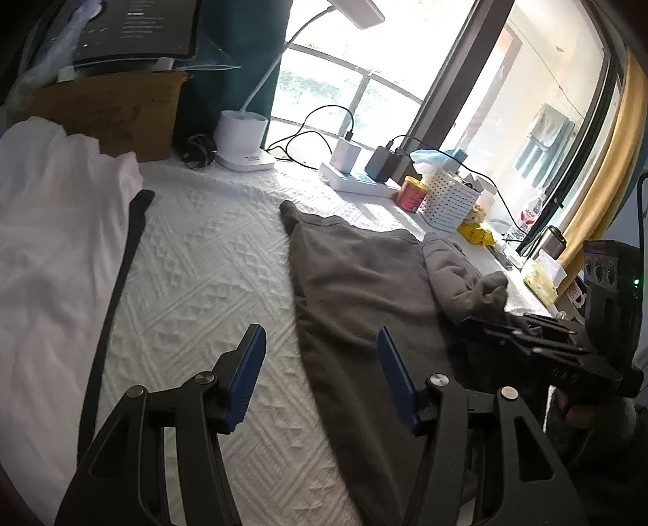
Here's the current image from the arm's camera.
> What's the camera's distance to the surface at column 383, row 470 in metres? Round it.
The depth is 0.12 meters.
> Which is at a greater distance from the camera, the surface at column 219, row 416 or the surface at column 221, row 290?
The surface at column 221, row 290 lies farther out.
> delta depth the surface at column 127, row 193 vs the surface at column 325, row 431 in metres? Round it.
My estimate is 0.03 meters.
